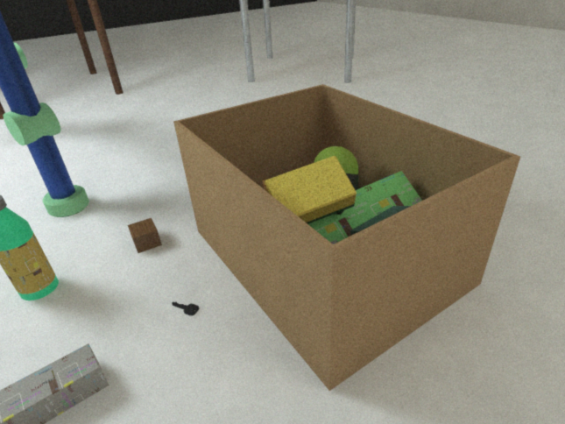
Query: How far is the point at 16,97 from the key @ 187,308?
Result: ~48.0cm
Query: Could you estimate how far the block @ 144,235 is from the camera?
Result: ~70.2cm
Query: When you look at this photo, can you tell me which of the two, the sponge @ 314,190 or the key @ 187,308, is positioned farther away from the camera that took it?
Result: the key
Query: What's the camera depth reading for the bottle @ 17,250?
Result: ~58.3cm
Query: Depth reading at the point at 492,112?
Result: ~117.8cm
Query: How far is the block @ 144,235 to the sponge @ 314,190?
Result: ~35.7cm
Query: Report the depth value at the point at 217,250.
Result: ~68.4cm
